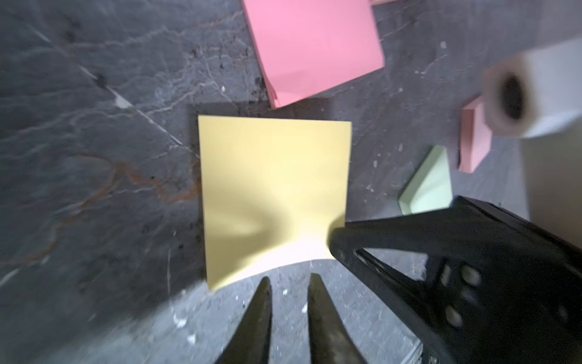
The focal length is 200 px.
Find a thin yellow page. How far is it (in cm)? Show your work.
Position in the image: (275, 164)
Opposite edges: (271, 268), (275, 119)
Span in the image = sqrt((275 - 271)^2 + (268 - 119)^2) = 149 px
Physical span: about 7.5 cm
Depth = focal length * physical span / span in the image = 200 * 7.5 / 149 = 10.1 cm
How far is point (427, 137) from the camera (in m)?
0.201
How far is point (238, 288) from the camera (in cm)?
11.0
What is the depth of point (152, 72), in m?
0.073
